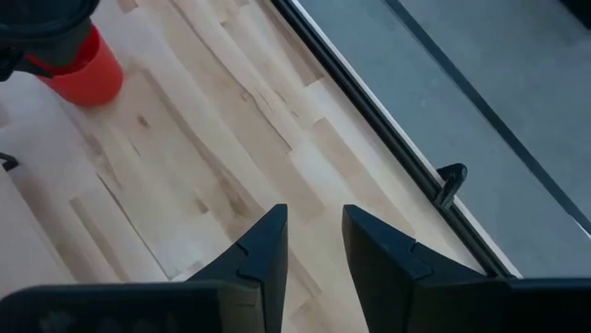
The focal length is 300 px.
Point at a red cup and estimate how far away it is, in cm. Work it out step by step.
Location: (87, 82)
Edges: (51, 87), (113, 57)
Size in pixels = √((113 - 51)² + (87 - 57)²) = 69 px
True size ≈ 7.7 cm
Distance from the camera = focal length × true size / size in pixels = 300 × 7.7 / 69 = 33.5 cm
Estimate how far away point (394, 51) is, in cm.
157.0
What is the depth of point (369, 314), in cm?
8.4
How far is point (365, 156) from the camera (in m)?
0.47
